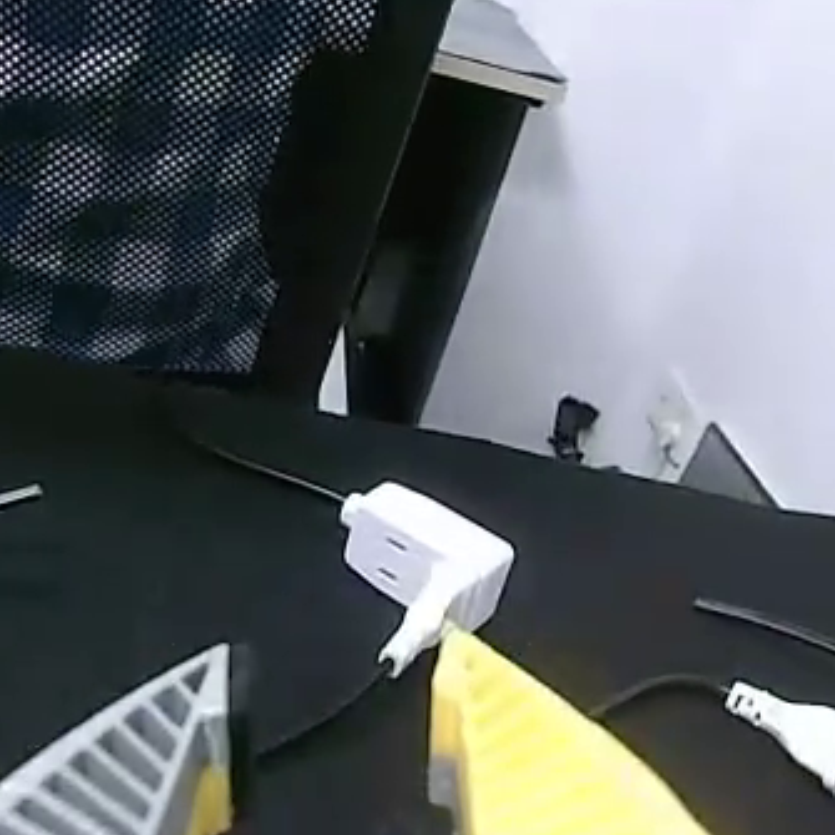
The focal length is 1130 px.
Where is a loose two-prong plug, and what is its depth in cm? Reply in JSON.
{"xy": [818, 739], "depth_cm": 32.5}
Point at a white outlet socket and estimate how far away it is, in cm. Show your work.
Pixel: (427, 562)
Opposite edges: (372, 585), (501, 538)
Apparent size = sqrt((501 - 372)^2 + (585 - 538)^2) = 137 px
True size ≈ 4.2 cm
Depth = focal length * true size / apparent size = 1130 * 4.2 / 137 = 34.6 cm
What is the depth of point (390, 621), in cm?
33.7
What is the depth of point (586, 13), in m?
1.576
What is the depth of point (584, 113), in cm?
158.8
